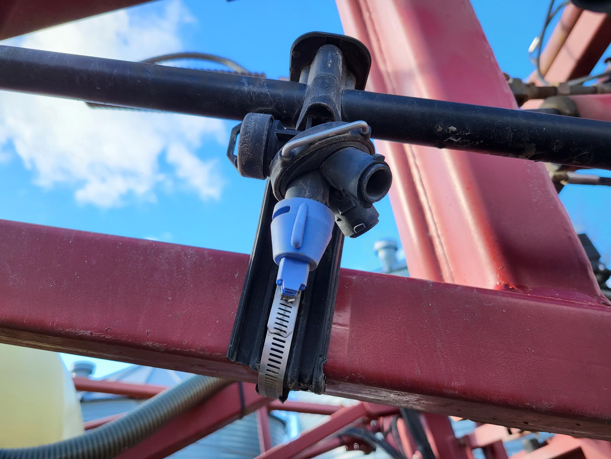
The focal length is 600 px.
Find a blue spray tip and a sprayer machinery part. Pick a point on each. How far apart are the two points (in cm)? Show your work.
Blue spray tip: at (292, 275), depth ≈ 29.9 cm
Sprayer machinery part: at (306, 213), depth ≈ 30.5 cm
Offset across the image ≈ 3.2 cm
Depth offset = 30.5 − 29.9 = 0.6 cm
Straight-line distance = √(offset across the image² + depth offset²) = √(3.2² + 0.6²) = 3.3 cm
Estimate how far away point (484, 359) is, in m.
0.356
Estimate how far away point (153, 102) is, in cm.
38.5
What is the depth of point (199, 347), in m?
0.355
